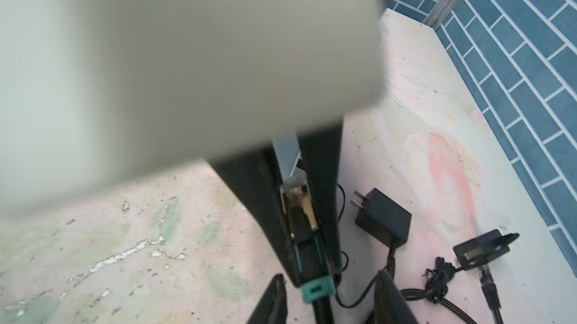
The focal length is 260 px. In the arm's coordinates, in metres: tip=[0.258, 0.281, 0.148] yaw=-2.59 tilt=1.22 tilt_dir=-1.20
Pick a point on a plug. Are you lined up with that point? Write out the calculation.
Plug: at (381, 218)
Where the gripper would land, going straight down: (323, 285)
Offset right in the picture ~ 0.117 m
Offset up in the picture ~ 0.089 m
Picture right, in the arm's axes = (cos(yaw), sin(yaw)) = (cos(-2.59), sin(-2.59)) = (-0.852, -0.524)
Picture up, in the arm's axes = (-sin(yaw), cos(yaw)) = (0.524, -0.852)
Move = offset right * picture right + offset up * picture up = 0.117 * (-0.852, -0.524) + 0.089 * (0.524, -0.852) = (-0.053, -0.137) m
Goal = tip + move = (0.258, 0.281) + (-0.053, -0.137) = (0.205, 0.144) m
Length of the move = sqrt((-0.053)**2 + (-0.137)**2) = 0.147 m
Lined up (within 0.02 m)? 0.147 >= 0.02, so no
